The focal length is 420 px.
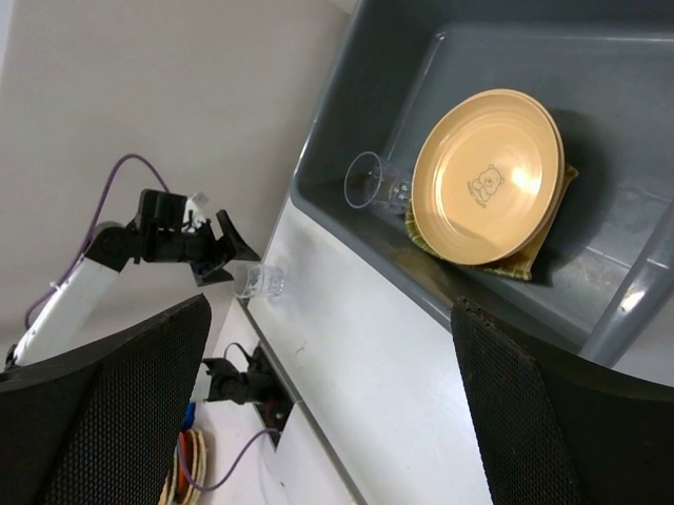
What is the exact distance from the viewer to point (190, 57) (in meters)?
0.793

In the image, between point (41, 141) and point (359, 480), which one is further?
point (41, 141)

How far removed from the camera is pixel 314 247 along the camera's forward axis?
0.839 meters

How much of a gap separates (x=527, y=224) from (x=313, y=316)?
1.564ft

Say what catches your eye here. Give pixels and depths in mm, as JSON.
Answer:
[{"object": "tray", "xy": [516, 265], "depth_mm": 457}, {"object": "plates", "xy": [486, 177], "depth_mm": 490}]

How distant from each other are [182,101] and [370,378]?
2.107 ft

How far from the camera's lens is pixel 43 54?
27.05 inches

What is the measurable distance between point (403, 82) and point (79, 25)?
1.829 ft

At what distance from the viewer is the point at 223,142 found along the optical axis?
898 mm

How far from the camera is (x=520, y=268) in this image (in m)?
0.453

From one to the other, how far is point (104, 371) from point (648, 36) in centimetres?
54.3

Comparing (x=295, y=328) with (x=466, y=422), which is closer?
(x=466, y=422)

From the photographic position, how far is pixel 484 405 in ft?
0.365

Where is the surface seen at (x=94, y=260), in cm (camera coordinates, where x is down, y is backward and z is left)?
(1.6, -58.9, 36.2)

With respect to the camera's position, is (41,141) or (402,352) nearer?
(402,352)

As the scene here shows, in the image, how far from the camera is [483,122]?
489 millimetres

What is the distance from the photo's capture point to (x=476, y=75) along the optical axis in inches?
22.88

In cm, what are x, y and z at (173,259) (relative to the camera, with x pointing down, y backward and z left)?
(1.6, -69.4, 29.2)
